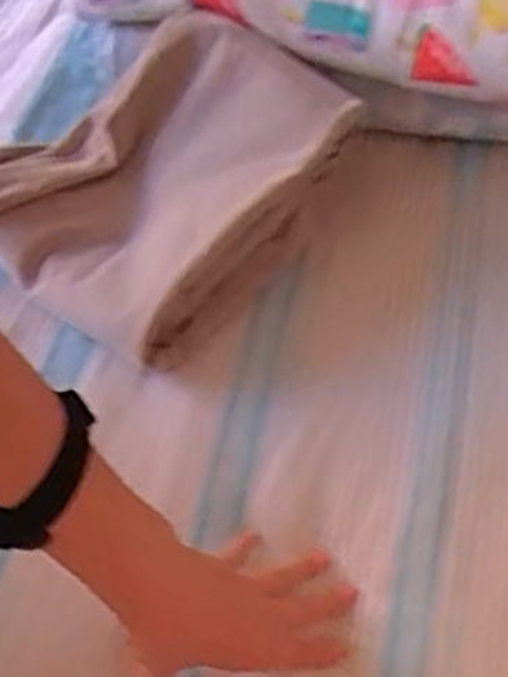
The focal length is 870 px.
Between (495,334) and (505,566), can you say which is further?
(495,334)

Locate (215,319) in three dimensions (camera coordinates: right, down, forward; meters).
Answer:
(-0.033, -0.015, 0.762)

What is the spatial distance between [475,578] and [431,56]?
0.465 metres

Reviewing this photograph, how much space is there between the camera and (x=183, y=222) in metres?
0.782

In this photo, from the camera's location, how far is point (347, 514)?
2.100ft

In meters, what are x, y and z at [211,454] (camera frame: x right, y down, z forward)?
(-0.034, 0.092, 0.685)

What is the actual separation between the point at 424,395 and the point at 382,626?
201 millimetres

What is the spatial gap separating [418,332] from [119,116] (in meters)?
0.342

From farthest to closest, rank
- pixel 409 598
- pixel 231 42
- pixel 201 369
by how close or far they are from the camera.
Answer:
pixel 231 42, pixel 201 369, pixel 409 598

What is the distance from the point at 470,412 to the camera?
68.8cm

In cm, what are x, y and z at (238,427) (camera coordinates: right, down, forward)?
(-1.2, 7.2, 69.7)

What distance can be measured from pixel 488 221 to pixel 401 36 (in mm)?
182

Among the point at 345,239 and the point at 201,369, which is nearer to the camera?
the point at 201,369

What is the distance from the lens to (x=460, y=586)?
59.2cm

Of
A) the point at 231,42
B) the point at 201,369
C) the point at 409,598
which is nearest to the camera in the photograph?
the point at 409,598

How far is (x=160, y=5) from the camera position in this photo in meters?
0.830

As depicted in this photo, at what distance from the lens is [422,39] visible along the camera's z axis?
2.574ft

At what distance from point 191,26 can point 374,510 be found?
466mm

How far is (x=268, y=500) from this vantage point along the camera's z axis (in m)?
0.659

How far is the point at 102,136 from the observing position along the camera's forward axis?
32.50 inches

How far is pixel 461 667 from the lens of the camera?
0.553 m

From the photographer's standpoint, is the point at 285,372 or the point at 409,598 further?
the point at 285,372

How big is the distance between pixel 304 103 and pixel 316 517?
360 mm
